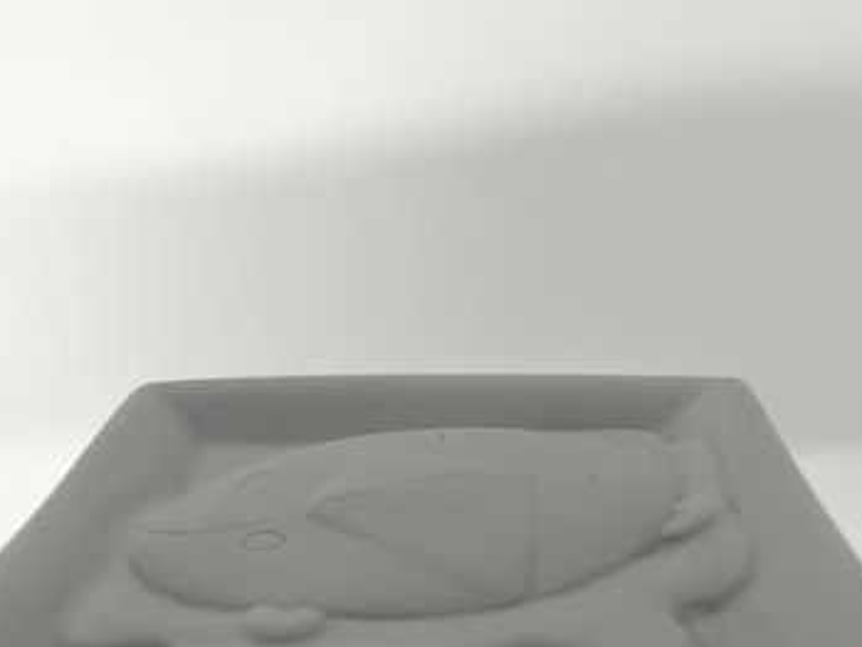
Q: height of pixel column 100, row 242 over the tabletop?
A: 0.0 cm.
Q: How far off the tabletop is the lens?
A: 22.0 cm.
